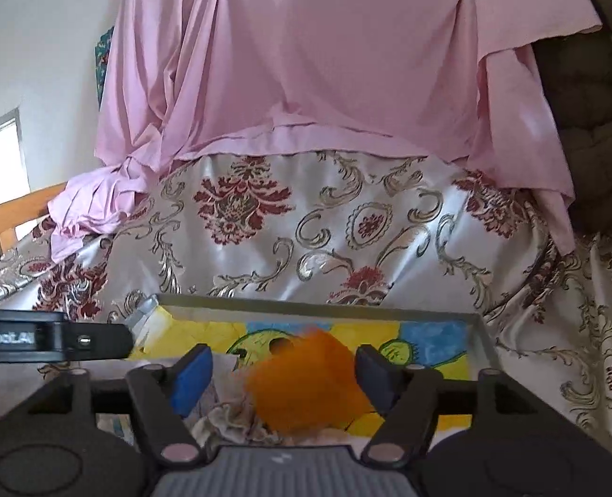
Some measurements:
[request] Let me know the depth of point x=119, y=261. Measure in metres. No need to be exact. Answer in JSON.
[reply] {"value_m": 0.42}
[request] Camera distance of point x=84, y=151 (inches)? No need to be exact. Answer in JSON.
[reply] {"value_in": 39}
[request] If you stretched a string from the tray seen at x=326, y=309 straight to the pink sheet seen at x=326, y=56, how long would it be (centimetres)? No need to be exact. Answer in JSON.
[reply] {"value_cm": 65}
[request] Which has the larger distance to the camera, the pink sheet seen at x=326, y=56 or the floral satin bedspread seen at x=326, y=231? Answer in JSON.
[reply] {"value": "pink sheet"}
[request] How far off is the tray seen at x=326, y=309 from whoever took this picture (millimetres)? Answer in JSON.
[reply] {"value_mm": 341}
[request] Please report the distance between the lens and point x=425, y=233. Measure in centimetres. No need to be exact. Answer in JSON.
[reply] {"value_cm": 38}
